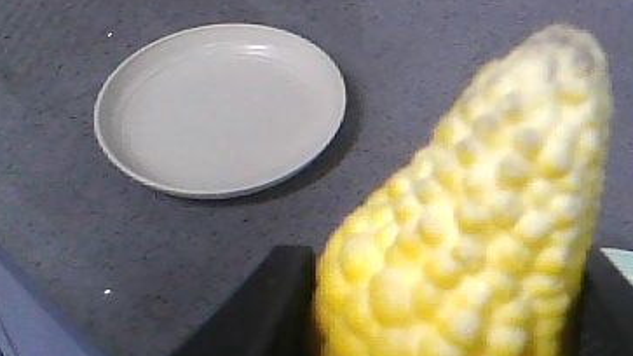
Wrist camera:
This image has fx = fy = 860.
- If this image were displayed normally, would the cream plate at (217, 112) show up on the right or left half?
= left
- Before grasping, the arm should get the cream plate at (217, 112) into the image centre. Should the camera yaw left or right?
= left
